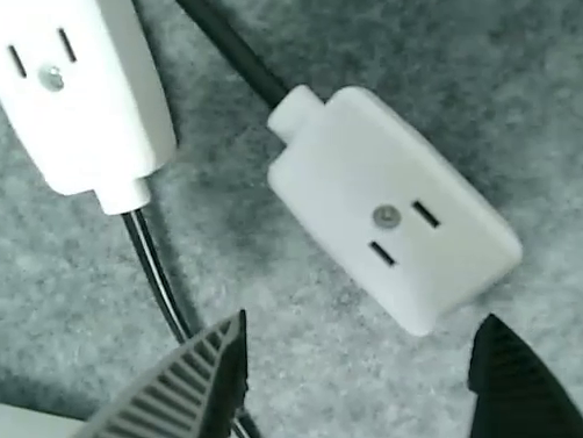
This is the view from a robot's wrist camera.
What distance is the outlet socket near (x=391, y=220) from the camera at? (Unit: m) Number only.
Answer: 0.112
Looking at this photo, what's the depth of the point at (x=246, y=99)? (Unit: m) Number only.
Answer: 0.129
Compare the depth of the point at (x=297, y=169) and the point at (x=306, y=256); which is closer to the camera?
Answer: point at (x=297, y=169)
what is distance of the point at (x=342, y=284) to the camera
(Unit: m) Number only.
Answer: 0.139
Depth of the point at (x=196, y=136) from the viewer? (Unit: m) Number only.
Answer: 0.134
